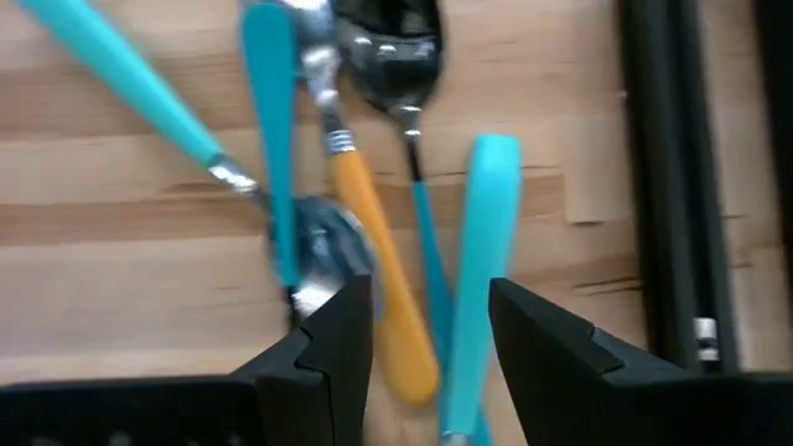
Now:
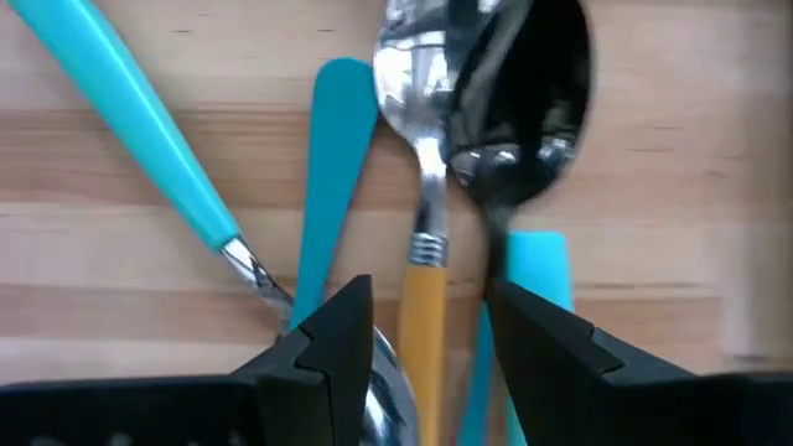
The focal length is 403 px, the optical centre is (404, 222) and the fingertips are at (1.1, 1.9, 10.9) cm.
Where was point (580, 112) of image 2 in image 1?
[436, 20]
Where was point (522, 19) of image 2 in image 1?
out of view
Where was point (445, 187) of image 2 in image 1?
[341, 102]
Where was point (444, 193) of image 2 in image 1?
[341, 106]
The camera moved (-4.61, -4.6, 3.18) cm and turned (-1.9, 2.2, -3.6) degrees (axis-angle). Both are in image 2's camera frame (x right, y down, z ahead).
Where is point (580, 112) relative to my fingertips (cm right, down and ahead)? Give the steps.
In image 1: (436, 20)
Lens distortion: small
Without the rotation = (436, 20) rotated by (1.9, -2.2, 3.6) degrees = (434, 6)
Disparity in x = 434 - 580 = -146 px
Pixels from centre = 434 - 404 = 30 px
Depth = (focal length * move right - pixels from centre * move ahead) / disparity = (403 * (-4.61) - 30 * 3.18) / (-146) = (-1857.83 - 95.4) / (-146) = -1953.23 / (-146) = 13.4 cm
Right of the camera = (x - centre x) * depth / focal length = (580 - 404) * 13.4 / 403 = 5.9 cm
Down from the camera = (y - centre y) * depth / focal length = (112 - 222) * 13.4 / 403 = -3.7 cm
From the fingertips = (right, down, depth) - fingertips = (5.9, -3.7, 13.4) - (1.1, 1.9, 10.9) = (4.8, -5.6, 2.5) cm
Between the fingers? no
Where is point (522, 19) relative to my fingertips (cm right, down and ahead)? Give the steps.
In image 1: out of view, so can't triangulate
Depth ≈ 12.5 cm
Right of the camera = (x - centre x) * depth / focal length = (522 - 404) * 12.5 / 403 = 3.7 cm
Down from the camera = (y - centre y) * depth / focal length = (19 - 222) * 12.5 / 403 = -6.3 cm
From the fingertips = (right, down, depth) - fingertips = (3.7, -6.3, 12.5) - (1.1, 1.9, 10.9) = (2.6, -8.2, 1.6) cm
Between the fingers? no
